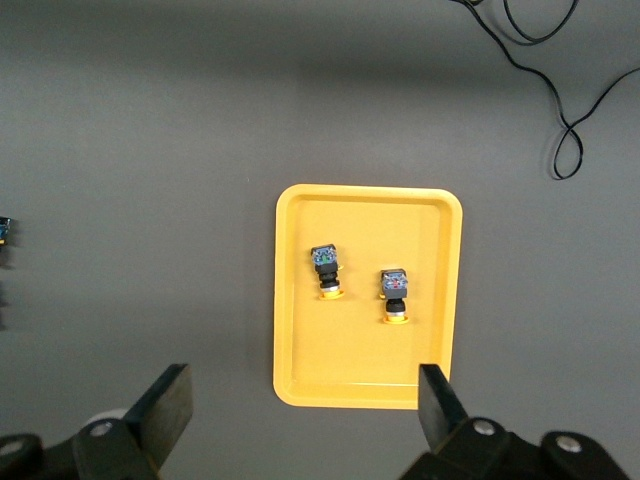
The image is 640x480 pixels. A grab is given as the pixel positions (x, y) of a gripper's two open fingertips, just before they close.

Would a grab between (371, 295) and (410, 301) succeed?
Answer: Yes

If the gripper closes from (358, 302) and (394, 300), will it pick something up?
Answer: No

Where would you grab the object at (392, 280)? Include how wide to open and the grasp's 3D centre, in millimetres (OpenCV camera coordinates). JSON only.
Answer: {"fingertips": [[373, 295], [409, 292]], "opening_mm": 55, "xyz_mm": [104, 80, 585]}

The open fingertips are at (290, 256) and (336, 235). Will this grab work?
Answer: No

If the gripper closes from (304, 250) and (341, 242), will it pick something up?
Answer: Yes

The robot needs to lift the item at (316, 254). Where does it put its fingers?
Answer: [[310, 274], [348, 264]]

